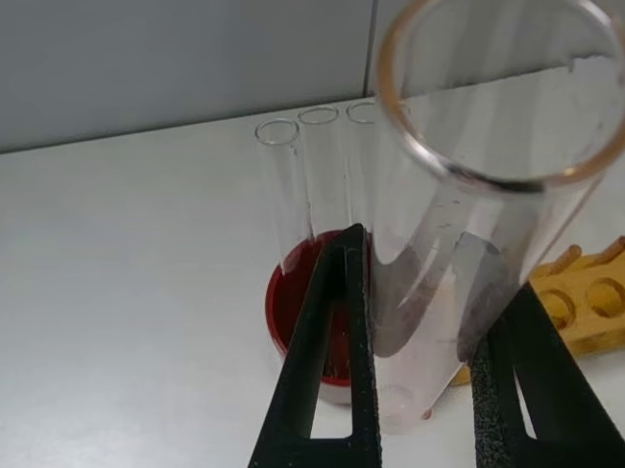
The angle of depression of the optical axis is 66°.
